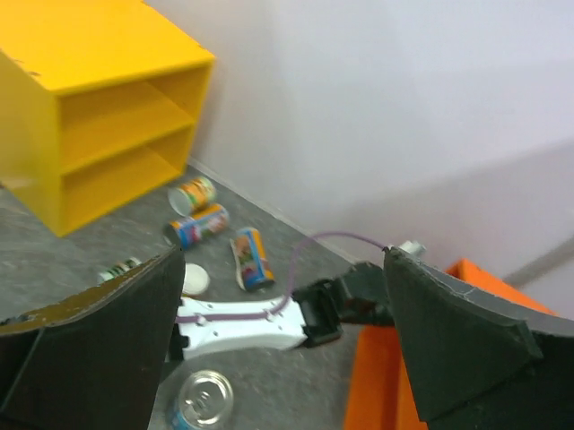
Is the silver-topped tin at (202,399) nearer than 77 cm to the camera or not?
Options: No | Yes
Yes
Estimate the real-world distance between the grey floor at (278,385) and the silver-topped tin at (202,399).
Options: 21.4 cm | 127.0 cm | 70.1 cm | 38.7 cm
21.4 cm
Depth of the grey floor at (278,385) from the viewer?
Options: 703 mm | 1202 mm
703 mm
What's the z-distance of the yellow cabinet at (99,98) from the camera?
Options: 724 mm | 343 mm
724 mm
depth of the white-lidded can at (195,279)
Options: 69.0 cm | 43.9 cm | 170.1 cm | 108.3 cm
69.0 cm
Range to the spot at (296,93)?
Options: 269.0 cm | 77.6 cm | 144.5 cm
77.6 cm
